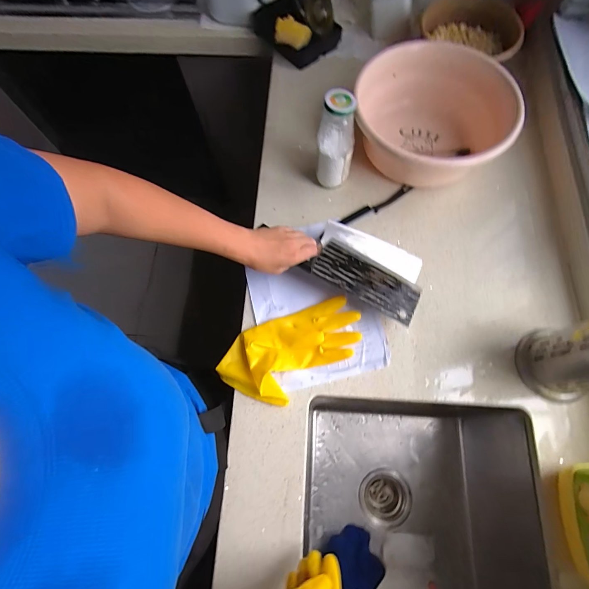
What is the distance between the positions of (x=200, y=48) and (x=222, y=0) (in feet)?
0.399

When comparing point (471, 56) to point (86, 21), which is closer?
point (471, 56)

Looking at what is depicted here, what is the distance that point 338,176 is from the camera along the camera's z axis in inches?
24.11

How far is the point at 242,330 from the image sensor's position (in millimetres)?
548

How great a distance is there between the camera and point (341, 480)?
2.099 ft

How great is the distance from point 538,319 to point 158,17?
112.8 cm

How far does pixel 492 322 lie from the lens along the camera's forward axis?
55.0 centimetres

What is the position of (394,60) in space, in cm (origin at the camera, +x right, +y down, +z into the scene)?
(19.9, -45.7, 65.4)

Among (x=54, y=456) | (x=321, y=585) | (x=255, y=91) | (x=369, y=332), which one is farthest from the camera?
(x=255, y=91)

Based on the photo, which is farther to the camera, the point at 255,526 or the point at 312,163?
the point at 312,163

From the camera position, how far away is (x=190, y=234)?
0.419 metres

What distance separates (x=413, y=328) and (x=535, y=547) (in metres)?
0.530

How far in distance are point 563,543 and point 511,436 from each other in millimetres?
171

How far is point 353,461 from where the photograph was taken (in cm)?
65.4

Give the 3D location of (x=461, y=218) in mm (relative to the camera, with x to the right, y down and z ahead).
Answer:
(326, -145, 618)

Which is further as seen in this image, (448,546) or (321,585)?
(448,546)

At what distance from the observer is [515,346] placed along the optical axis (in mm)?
528

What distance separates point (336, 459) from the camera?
655mm

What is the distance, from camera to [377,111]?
2.305 feet

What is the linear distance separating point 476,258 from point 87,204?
616 millimetres

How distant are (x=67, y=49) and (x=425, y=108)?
0.960 metres

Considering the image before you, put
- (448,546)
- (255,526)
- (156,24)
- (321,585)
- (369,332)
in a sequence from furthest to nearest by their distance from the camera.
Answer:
(156,24)
(448,546)
(369,332)
(255,526)
(321,585)

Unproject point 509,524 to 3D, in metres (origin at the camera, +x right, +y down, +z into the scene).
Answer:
(0.463, 0.496, 0.632)
